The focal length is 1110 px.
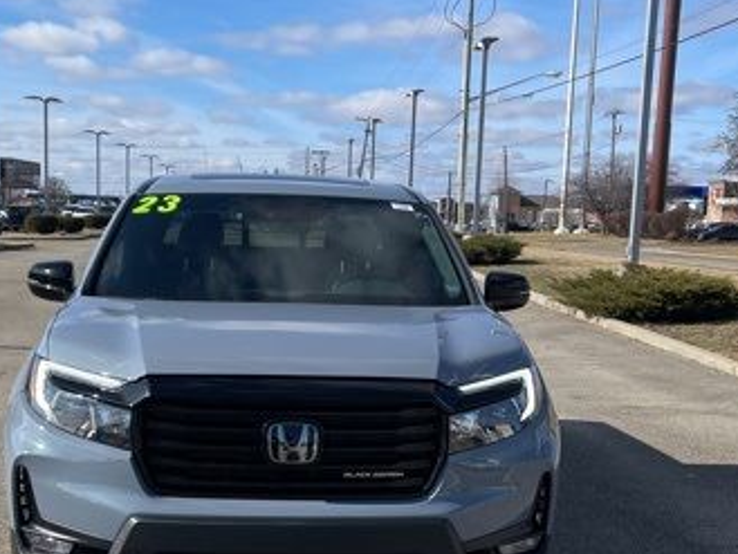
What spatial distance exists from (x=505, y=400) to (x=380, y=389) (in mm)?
532

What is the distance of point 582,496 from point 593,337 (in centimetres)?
925

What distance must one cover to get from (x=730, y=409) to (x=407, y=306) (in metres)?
5.92

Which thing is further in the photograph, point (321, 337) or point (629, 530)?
point (629, 530)

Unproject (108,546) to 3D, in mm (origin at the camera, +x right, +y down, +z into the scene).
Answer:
(-845, 873, 3505)

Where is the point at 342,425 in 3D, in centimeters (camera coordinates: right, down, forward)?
(-9, 49, 362)

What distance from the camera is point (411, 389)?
370 cm

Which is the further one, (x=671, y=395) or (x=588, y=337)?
(x=588, y=337)

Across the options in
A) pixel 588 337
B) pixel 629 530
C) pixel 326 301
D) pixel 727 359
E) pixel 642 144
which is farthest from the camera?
pixel 642 144

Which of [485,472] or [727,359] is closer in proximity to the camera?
[485,472]

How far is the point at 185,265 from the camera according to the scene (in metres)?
4.99

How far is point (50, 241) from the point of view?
46583 mm

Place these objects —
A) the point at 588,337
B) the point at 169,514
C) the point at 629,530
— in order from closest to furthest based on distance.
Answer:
the point at 169,514, the point at 629,530, the point at 588,337

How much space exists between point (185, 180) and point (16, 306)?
41.1 feet

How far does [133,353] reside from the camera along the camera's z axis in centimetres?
381

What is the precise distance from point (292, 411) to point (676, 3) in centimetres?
7195

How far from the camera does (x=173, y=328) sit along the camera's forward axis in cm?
407

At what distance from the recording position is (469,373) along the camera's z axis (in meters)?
3.91

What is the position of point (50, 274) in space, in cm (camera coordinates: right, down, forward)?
(-155, -1, 534)

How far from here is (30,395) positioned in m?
3.93

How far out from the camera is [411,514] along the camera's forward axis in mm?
3550

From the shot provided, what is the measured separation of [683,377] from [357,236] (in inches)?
288

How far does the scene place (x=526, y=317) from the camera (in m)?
18.5
